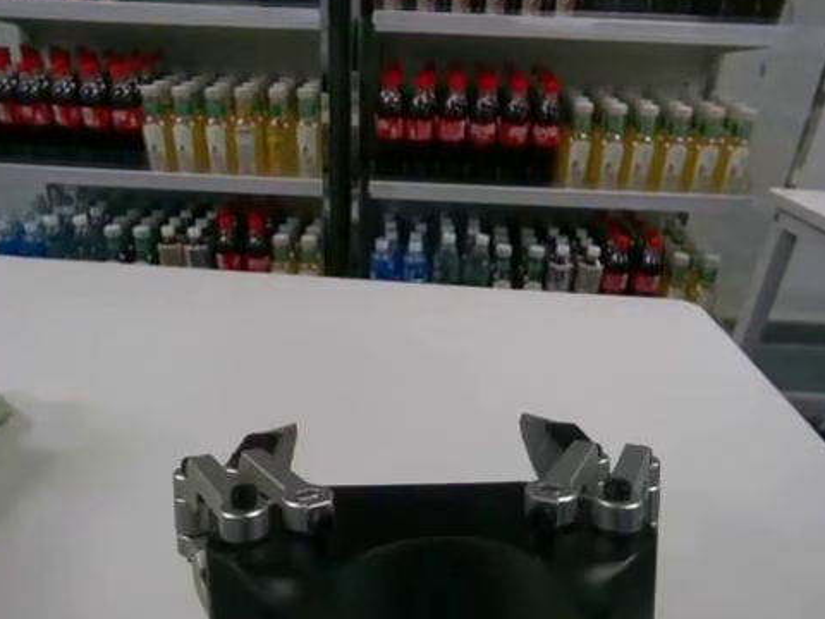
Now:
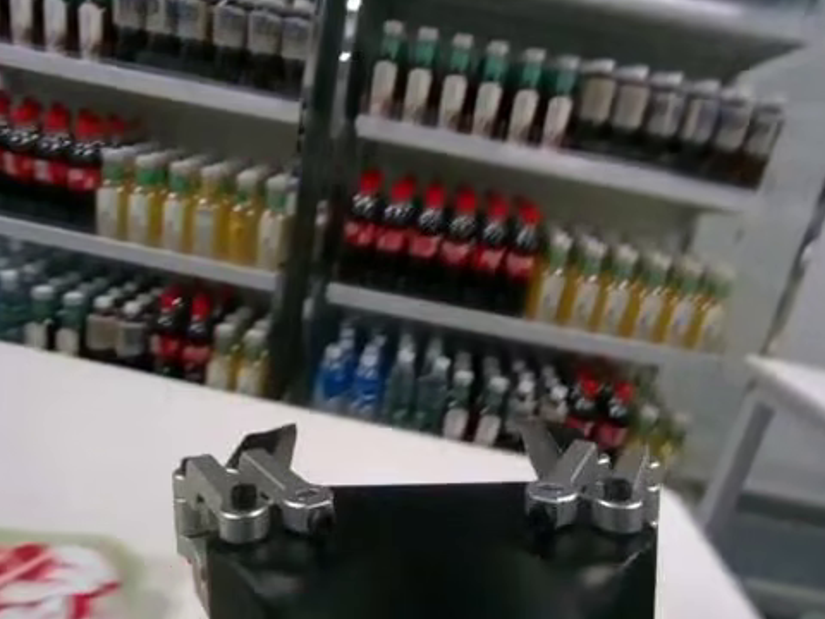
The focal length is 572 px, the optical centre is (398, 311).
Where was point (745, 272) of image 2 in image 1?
[767, 108]
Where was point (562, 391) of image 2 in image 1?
[597, 249]
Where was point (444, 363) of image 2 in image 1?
[484, 239]
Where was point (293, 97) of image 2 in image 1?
[309, 3]
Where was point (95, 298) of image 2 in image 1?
[160, 228]
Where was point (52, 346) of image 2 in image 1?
hidden
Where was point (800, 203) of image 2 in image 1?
[822, 26]
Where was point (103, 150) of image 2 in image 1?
[139, 87]
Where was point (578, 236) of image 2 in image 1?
[599, 98]
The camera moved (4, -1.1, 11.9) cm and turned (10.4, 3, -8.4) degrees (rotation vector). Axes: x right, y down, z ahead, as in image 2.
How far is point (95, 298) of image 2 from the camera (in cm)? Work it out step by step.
Match in image 1: (160, 228)
Lens distortion: small
Without the rotation = (160, 228) rotated by (-10.4, -3, 8.4) degrees = (135, 295)
Shift in x = 135 − 95 = 40 px
Pixels from centre = 135 − 398 = -263 px
Depth = (focal length × move right − pixels from centre × move ahead) / shift = (572 × 4 − (-263) × 11.9) / 40 = (2288 − (-3129.7)) / 40 = 5417.7 / 40 = 135.4 cm
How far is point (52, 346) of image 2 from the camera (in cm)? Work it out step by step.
Match in image 1: hidden, so can't triangulate
Depth ≈ 133.6 cm
